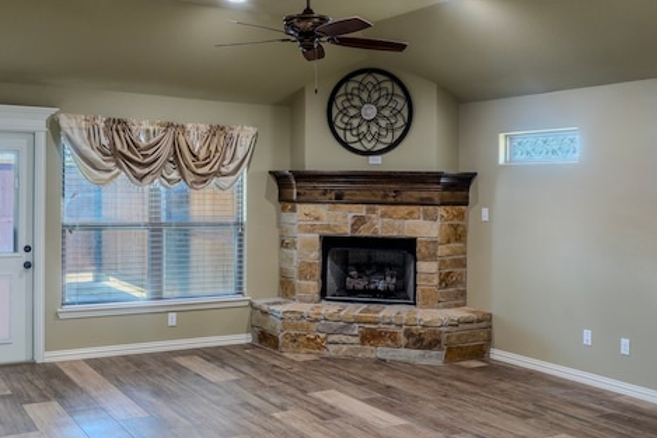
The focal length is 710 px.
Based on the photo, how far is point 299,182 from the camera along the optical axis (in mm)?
6676

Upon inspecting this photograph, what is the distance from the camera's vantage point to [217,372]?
5.77 metres

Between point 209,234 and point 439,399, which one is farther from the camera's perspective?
point 209,234

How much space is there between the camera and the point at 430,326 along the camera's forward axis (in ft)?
20.2

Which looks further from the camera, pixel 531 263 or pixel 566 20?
pixel 531 263

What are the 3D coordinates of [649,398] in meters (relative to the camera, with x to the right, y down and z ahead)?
(2.31, 1.29, 5.16)

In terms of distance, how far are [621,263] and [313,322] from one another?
8.60 feet

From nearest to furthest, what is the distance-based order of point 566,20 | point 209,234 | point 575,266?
point 566,20, point 575,266, point 209,234

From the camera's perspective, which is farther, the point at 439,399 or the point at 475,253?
the point at 475,253

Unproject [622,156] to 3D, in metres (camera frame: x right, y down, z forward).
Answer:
(2.20, -0.47, 5.32)

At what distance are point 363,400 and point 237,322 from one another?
2229 mm

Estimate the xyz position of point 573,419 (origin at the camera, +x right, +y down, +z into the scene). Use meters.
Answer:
(1.61, 1.31, 4.71)

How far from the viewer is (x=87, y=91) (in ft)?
19.9

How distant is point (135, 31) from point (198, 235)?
214cm

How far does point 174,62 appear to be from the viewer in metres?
5.87

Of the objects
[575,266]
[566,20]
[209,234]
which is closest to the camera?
[566,20]

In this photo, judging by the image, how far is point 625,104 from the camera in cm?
529

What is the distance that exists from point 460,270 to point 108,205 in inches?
128

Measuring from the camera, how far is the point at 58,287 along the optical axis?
238 inches

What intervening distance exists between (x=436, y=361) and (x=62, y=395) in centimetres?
303

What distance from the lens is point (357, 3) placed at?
4.94 m

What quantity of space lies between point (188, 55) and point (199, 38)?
0.86 ft

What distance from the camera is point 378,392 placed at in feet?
17.2
